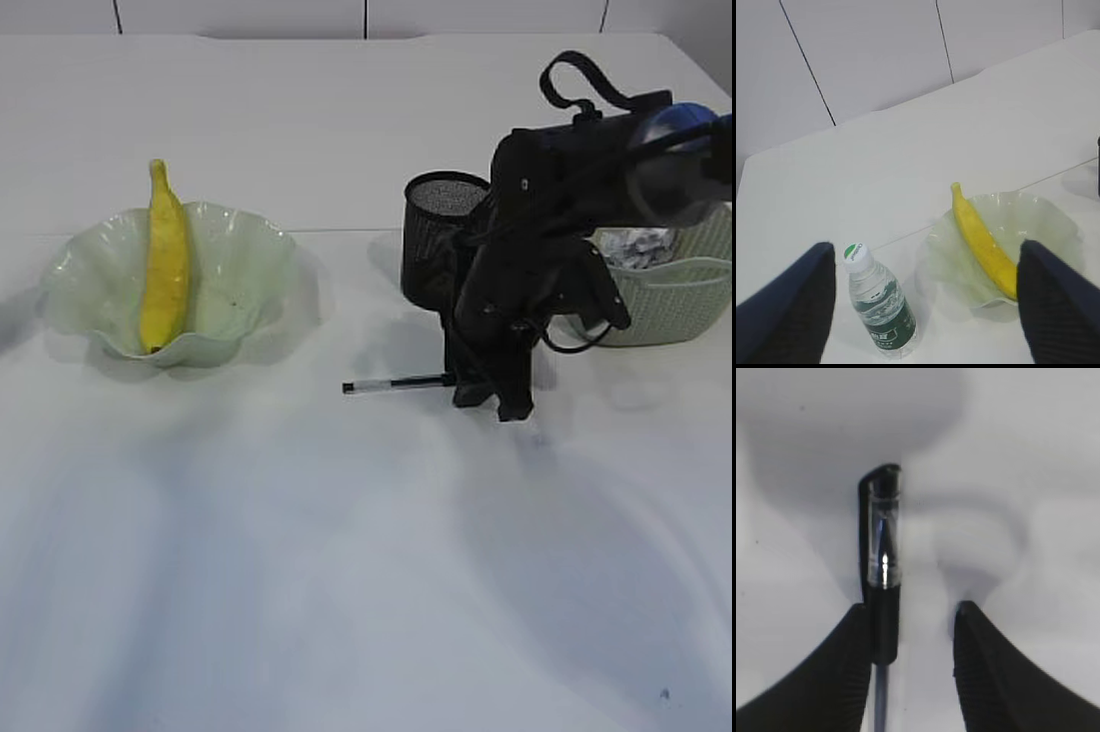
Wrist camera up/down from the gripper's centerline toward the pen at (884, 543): up
